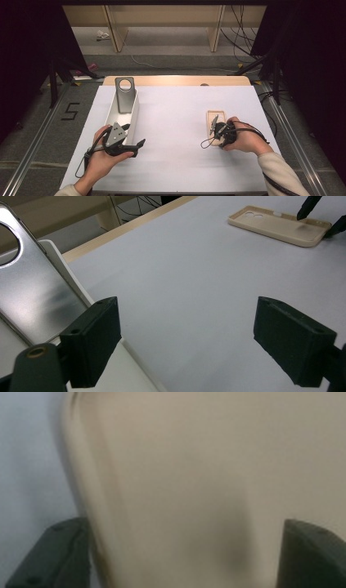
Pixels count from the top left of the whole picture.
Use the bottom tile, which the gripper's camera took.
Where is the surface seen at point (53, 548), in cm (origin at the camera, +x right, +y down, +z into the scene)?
(-2.4, 1.2, 7.4)

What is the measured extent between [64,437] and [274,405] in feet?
0.20

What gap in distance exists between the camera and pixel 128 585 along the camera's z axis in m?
0.11

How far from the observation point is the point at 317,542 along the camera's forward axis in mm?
83

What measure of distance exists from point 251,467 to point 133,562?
0.05 meters

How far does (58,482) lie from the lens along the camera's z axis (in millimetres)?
103

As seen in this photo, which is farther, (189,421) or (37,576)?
(189,421)

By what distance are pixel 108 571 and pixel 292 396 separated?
0.246ft

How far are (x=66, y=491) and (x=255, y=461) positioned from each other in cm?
5.7

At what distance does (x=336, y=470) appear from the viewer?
5.03 inches

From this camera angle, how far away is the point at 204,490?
116 millimetres

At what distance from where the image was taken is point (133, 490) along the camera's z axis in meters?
0.11

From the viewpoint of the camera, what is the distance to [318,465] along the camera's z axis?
12.5 centimetres

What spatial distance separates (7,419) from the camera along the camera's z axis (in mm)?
98

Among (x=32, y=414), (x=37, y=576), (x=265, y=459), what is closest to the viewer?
(x=37, y=576)

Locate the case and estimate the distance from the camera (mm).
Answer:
(270, 458), 120 mm

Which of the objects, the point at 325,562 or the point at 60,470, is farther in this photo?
the point at 60,470

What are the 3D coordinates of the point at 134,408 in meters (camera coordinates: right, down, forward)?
(-0.011, -0.022, 0.106)
